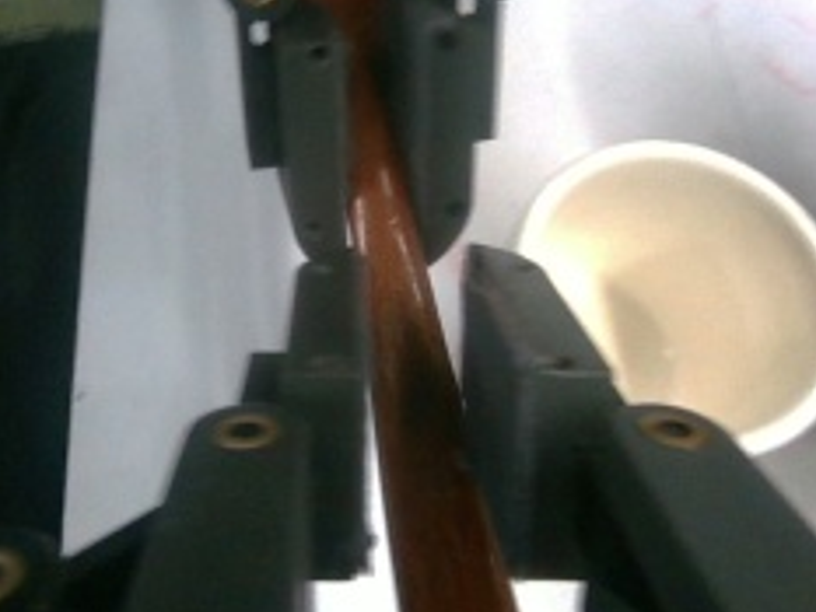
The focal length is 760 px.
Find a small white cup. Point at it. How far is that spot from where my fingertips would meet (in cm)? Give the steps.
Where the fingertips would meet: at (404, 326), depth: about 11.2 cm
Small white cup: at (688, 260), depth: about 17.5 cm
Ahead = object depth - fingertip depth = 17.5 - 11.2 = 6.3 cm
Right of the fingertips: about 7.0 cm
Down from the fingertips: about -1.1 cm
Straight-line distance = sqrt(ahead^2 + right^2 + down^2) = sqrt(6.3^2 + 7.0^2 + (-1.1)^2) = 9.5 cm
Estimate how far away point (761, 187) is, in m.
0.148
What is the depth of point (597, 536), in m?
0.070
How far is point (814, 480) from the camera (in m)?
0.194
